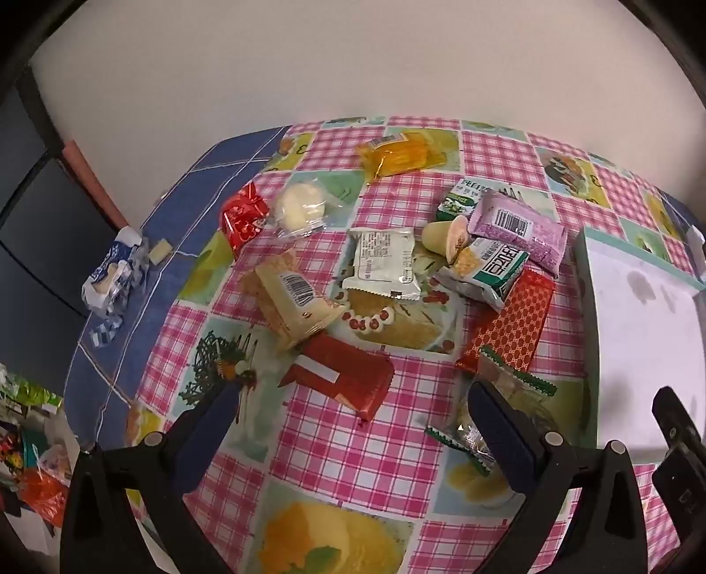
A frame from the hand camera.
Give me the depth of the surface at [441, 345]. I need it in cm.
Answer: 20.8
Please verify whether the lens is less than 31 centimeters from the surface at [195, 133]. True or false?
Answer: False.
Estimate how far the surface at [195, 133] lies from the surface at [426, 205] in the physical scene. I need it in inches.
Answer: 26.0
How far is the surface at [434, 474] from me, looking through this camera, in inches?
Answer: 6.3
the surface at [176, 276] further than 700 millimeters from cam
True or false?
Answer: False.
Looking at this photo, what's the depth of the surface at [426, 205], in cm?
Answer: 28.8
